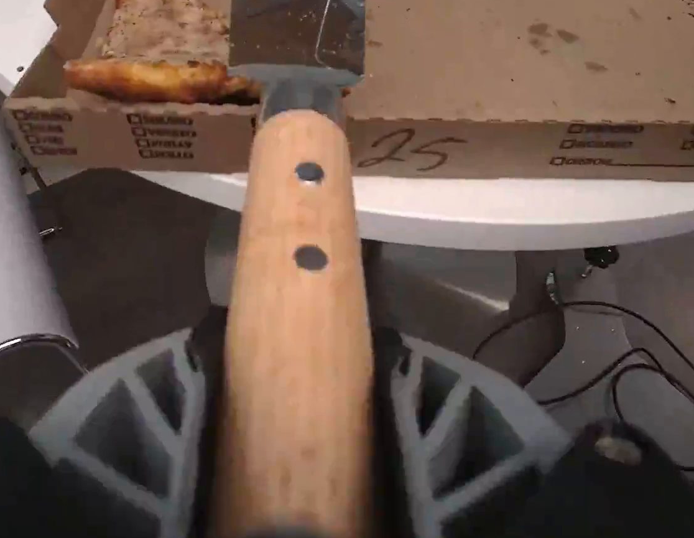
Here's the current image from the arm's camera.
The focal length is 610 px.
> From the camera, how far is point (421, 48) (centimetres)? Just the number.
34.9
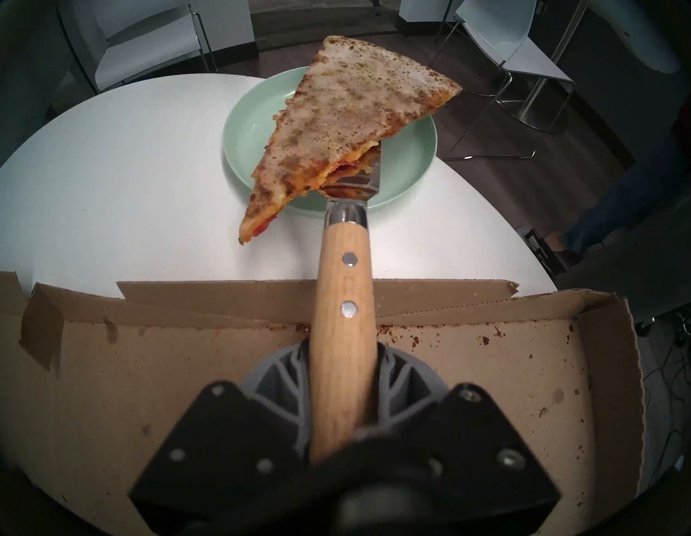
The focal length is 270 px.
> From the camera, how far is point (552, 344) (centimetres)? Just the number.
17.7
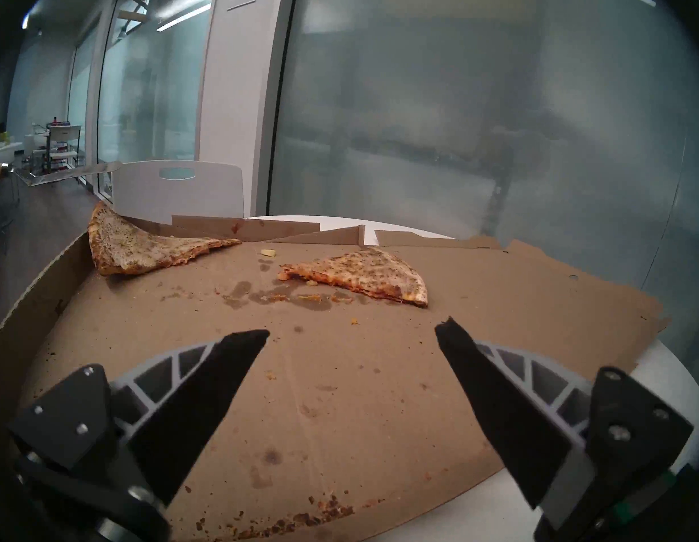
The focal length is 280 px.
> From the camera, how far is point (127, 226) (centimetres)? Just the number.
33.9
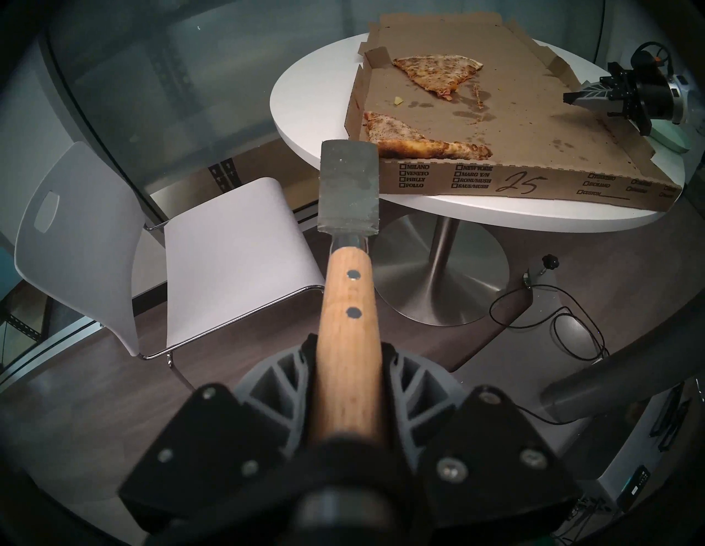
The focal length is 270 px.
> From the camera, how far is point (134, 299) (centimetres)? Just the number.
106.9
